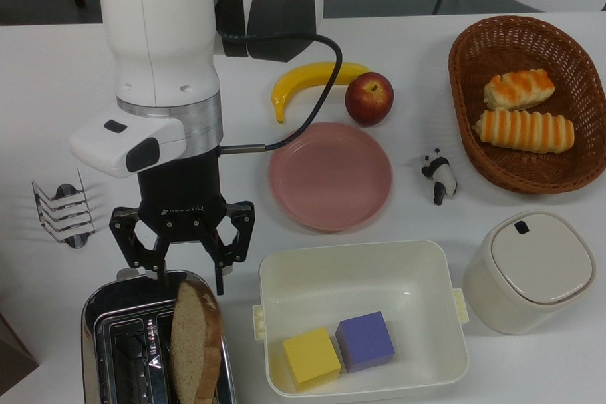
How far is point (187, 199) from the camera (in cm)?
53.2
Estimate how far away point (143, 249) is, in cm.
60.9
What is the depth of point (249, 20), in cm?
51.3
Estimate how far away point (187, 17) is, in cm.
44.2
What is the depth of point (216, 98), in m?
0.501
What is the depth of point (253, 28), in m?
0.516
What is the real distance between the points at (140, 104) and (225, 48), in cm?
11.3
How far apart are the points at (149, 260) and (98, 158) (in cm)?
16.2
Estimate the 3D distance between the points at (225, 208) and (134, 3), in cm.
20.9
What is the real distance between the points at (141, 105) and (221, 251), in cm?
19.0
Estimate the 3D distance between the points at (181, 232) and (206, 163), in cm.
8.8
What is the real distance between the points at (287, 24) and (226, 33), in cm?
5.6
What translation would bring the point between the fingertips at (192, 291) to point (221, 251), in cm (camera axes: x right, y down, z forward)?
3.4, -4.3, -2.4
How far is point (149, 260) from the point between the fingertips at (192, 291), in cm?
6.2
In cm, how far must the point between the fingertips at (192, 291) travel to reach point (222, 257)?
6.4
